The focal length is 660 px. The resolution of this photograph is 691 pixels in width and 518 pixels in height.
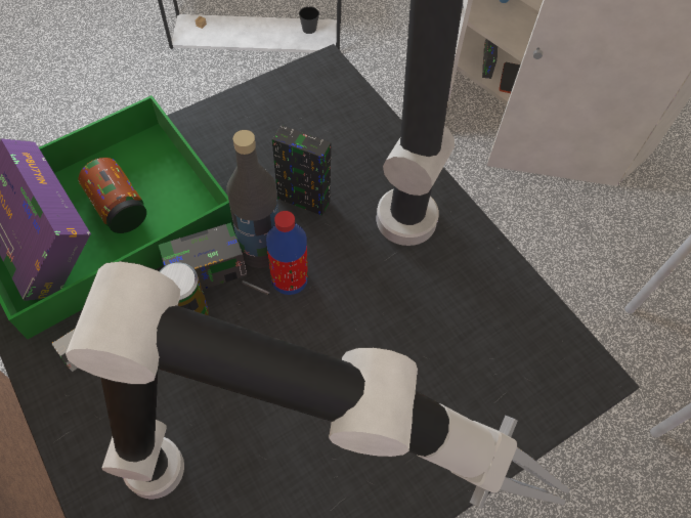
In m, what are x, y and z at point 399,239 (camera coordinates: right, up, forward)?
(0.096, 0.035, 1.174)

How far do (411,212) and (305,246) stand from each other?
210 millimetres

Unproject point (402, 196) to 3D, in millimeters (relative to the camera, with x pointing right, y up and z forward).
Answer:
(96, 105, 1108)

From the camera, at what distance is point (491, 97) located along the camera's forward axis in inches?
97.75

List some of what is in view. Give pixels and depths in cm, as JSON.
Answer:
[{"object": "bottle", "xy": [288, 254], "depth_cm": 102.2}, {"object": "jar", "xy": [113, 195], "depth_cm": 113.1}, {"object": "box", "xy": [302, 169], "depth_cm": 112.3}]

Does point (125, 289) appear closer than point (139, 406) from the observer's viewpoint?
Yes

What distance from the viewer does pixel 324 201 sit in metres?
1.19

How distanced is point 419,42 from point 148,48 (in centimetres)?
200.3

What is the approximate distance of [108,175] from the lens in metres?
1.15

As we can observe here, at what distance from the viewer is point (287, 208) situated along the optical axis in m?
1.23

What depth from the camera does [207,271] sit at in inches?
42.96

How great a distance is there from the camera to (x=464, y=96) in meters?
2.48

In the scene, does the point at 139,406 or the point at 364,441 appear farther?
the point at 139,406

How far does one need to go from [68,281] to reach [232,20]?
179.9cm

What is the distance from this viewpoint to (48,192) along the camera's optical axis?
3.476ft

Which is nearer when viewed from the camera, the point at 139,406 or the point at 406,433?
the point at 406,433

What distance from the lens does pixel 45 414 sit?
1016 millimetres

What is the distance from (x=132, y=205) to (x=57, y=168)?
22.5 centimetres
